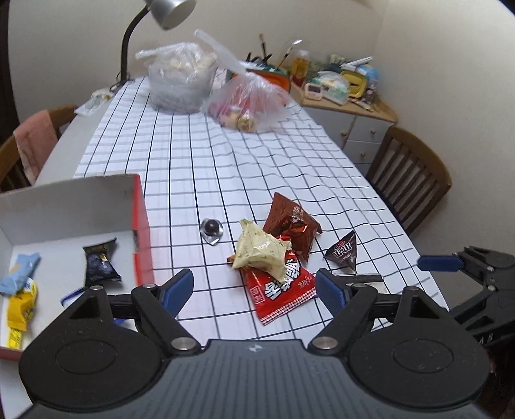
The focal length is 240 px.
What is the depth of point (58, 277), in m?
0.252
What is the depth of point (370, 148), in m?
1.078
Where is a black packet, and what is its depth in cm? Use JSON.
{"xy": [100, 262], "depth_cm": 25.8}
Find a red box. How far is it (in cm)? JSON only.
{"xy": [139, 221], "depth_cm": 24.5}
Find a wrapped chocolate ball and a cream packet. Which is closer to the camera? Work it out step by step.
Wrapped chocolate ball: at (211, 227), depth ≈ 36.6 cm
Cream packet: at (261, 252), depth ≈ 27.7 cm
Depths: 27.7 < 36.6
Closer to the camera: cream packet
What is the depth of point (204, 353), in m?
0.055
